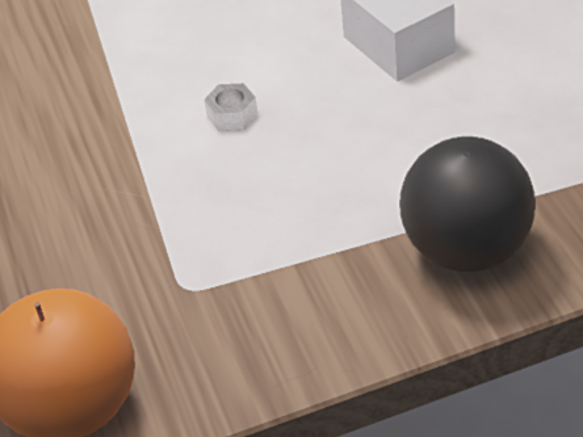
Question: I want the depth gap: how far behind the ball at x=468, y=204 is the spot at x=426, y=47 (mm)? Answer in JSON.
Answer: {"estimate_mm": 151}

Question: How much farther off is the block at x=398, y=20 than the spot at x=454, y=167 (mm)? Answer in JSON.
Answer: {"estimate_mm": 131}

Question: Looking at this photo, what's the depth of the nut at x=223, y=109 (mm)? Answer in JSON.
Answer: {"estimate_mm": 758}

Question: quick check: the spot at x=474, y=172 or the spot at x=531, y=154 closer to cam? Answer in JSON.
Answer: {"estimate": "spot at x=474, y=172"}

